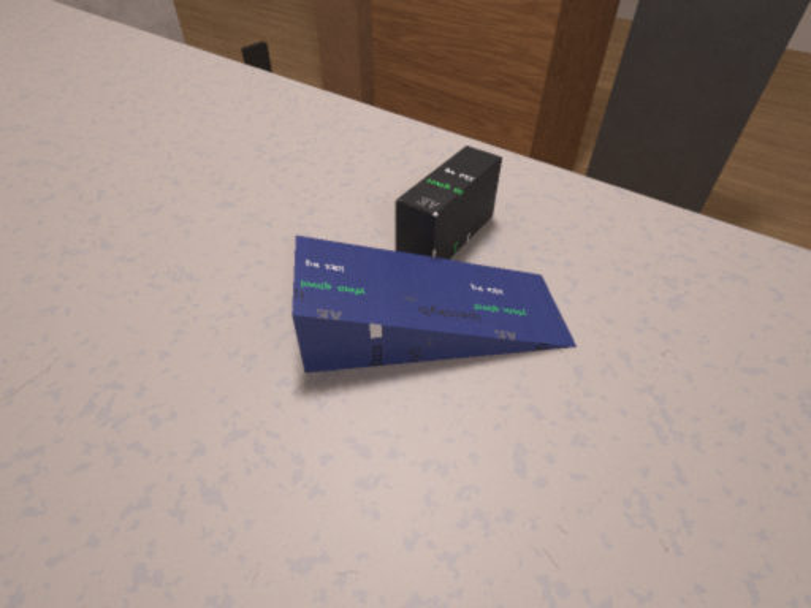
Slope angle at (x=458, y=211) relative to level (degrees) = 90
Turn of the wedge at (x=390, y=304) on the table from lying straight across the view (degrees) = 7
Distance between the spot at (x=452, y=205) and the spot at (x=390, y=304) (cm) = 8.6
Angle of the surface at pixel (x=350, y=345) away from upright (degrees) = 0
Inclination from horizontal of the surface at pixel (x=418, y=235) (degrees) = 90
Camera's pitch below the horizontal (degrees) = 45
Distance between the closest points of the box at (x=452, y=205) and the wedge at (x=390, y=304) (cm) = 0.5
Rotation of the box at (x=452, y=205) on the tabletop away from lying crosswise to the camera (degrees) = 55
